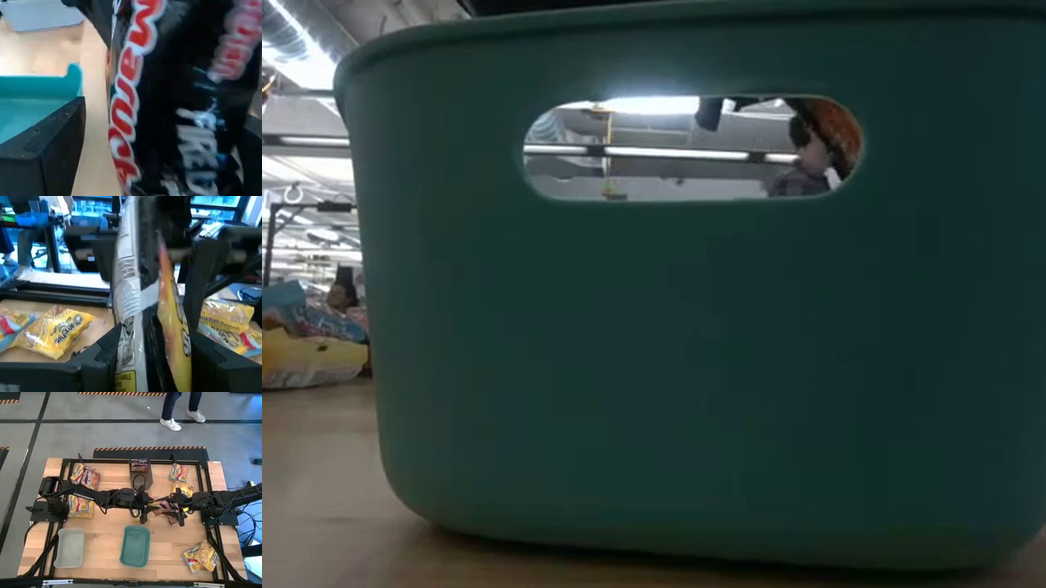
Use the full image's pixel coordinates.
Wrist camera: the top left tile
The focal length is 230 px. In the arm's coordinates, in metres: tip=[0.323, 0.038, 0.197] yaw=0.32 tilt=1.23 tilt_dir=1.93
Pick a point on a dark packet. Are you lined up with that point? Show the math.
Dark packet: at (186, 78)
Spot straight below the gripper: (137, 110)
Error right in the image ≈ 0.014 m
Error up in the image ≈ -0.022 m (measured parallel to the ground, though from here the point appears above the landing spot)
Image right, in the arm's axes = (cos(yaw), sin(yaw)) = (cos(0.32), sin(0.32)) = (0.949, 0.315)
Image up, in the arm's axes = (-sin(yaw), cos(yaw)) = (-0.315, 0.949)
Move = error right × image right + error up × image up = 0.014 × (0.949, 0.315) + (-0.022) × (-0.315, 0.949) = (0.020, -0.016) m
Target = tip + move = (0.323, 0.038) + (0.020, -0.016) = (0.343, 0.022) m
Distance to move = √(0.020² + (-0.016)²) = 0.026 m
Lined up (within 0.02 m)? 0.026 ≥ 0.02, so no
